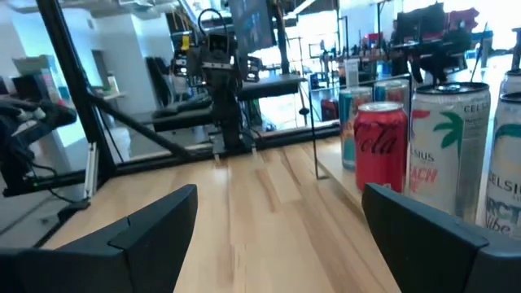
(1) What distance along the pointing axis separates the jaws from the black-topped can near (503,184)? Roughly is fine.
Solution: 61 mm
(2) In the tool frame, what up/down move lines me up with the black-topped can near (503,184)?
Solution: down 29 mm
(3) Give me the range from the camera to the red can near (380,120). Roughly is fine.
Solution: 319 mm
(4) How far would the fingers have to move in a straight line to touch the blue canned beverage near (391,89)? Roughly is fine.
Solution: 390 mm
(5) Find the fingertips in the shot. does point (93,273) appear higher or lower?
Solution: lower
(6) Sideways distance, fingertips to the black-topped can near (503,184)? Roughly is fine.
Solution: right 155 mm
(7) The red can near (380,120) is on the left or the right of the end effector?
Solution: right
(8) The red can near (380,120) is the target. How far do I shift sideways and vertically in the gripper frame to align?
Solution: right 138 mm and down 25 mm
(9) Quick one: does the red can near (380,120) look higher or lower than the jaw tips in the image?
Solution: higher
